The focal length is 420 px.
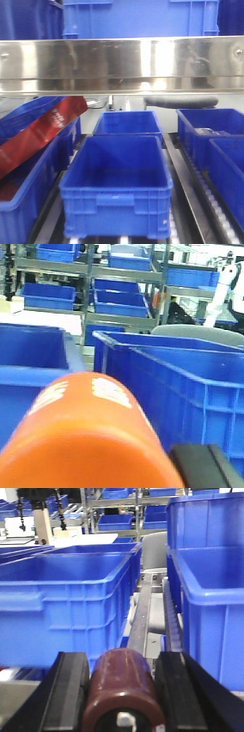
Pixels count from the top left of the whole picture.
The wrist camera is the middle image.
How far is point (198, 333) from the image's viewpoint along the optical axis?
1869mm

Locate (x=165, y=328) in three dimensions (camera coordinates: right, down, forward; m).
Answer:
(0.198, -0.173, 1.968)

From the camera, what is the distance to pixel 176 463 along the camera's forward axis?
0.333 ft

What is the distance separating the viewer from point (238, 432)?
18.82 inches

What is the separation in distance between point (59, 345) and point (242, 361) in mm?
377

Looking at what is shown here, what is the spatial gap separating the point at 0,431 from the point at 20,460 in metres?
0.339

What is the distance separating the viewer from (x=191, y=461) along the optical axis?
0.333 feet

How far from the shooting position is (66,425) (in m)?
0.083

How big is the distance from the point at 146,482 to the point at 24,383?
32.0cm

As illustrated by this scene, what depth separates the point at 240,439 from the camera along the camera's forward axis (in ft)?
1.575

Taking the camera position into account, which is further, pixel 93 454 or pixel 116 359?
pixel 116 359

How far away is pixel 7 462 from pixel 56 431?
12 mm

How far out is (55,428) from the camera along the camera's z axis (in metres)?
0.083

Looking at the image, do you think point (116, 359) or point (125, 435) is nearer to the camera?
point (125, 435)

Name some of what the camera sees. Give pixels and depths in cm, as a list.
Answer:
- smooth orange cylinder [85, 473]: 8.2 cm

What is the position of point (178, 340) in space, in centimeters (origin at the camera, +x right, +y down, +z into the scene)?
(17.0, -7.8, 131.0)

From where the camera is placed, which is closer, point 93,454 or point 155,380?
point 93,454

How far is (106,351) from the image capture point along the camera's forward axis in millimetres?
925
